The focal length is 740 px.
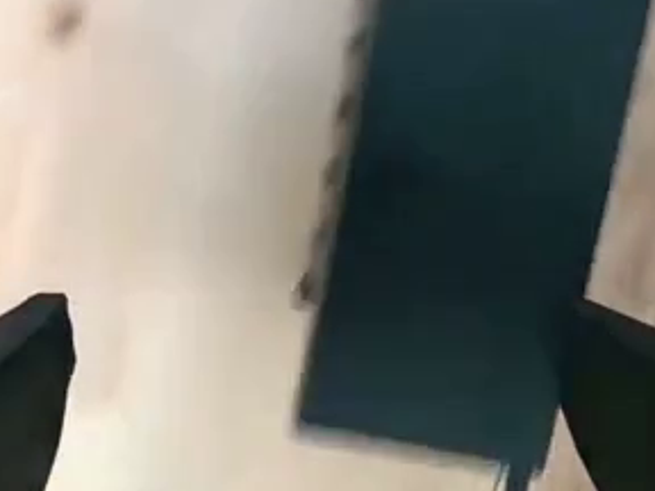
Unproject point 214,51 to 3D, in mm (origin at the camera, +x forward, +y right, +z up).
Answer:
(182, -29, 49)

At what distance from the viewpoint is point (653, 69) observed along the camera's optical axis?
0.191m

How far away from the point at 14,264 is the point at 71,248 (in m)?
0.016

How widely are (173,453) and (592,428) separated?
128 millimetres

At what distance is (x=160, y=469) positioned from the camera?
19.9 cm

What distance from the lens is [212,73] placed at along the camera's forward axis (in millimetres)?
183

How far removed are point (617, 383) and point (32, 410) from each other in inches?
2.82

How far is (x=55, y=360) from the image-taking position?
9.6cm

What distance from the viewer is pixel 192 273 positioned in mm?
191

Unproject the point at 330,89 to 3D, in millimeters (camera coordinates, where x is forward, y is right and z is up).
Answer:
(186, 0, 39)

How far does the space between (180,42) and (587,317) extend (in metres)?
0.123

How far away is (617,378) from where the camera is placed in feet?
0.309

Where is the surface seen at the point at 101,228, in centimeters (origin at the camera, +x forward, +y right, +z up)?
(18.7, -5.9, 0.4)

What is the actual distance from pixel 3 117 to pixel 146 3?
4.7 cm

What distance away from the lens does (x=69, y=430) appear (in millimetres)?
196

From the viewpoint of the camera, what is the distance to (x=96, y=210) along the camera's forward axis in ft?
0.612

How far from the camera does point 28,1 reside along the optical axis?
177 mm
